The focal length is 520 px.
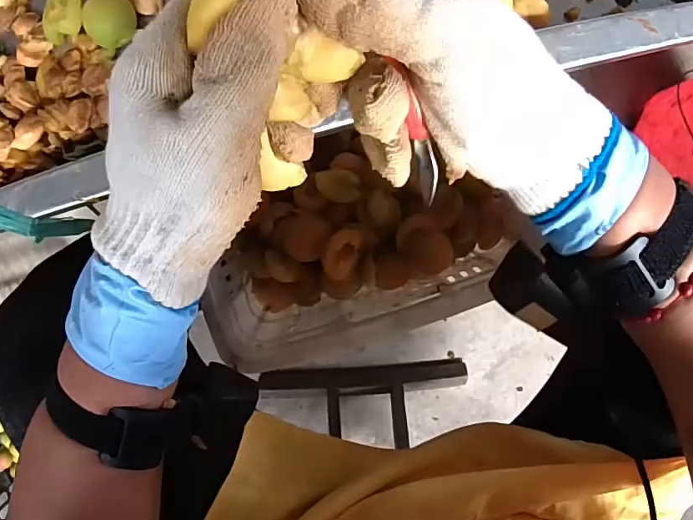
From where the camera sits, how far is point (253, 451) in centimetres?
35.6

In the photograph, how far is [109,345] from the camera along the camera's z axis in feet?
0.66

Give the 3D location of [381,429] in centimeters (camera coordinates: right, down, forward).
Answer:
(6.1, 27.0, 79.3)

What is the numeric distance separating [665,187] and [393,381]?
2.058 ft

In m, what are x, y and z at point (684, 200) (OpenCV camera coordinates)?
(0.159, -0.022, 0.201)

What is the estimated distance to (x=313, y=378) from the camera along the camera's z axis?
0.76 m

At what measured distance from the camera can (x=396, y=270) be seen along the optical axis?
1.914 ft

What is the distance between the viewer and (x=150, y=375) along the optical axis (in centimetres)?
21.7

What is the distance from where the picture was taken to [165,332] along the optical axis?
0.21 m

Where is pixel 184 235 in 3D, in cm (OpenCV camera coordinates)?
(-6.2, -0.9, 19.0)

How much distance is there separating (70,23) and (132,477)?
0.961ft

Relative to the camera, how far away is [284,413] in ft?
2.63

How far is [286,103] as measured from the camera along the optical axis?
0.20 meters

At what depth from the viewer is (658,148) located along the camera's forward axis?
0.65 metres
